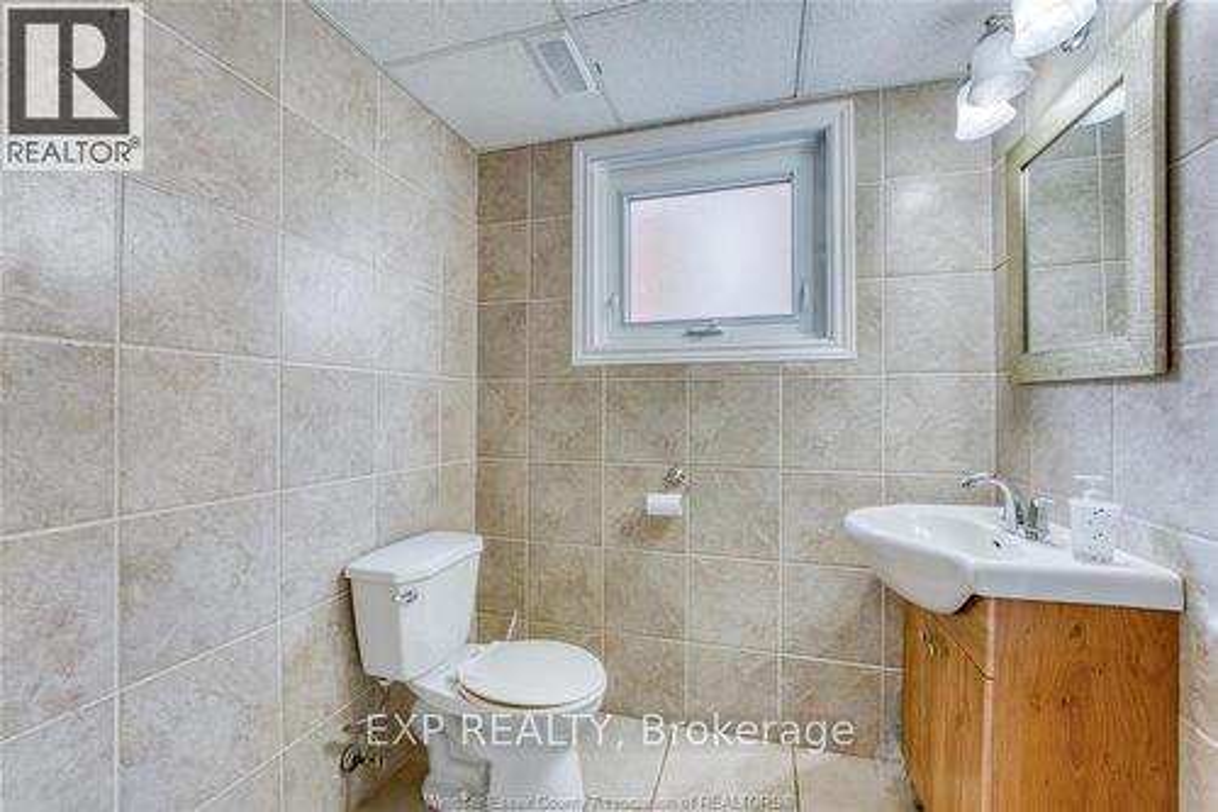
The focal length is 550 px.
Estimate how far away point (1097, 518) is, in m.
1.019
